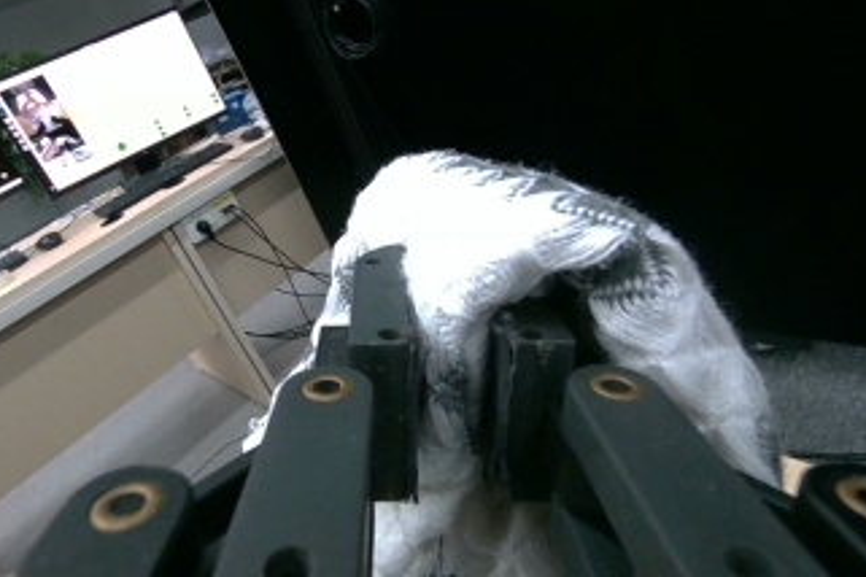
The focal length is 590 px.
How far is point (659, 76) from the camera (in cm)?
100.8
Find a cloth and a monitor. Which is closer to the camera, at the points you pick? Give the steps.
Cloth: at (489, 252), depth ≈ 8.4 cm
Monitor: at (93, 106), depth ≈ 174.9 cm
Comparison: 8.4 < 174.9
Answer: cloth
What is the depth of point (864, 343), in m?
1.066
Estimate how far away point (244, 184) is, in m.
1.692
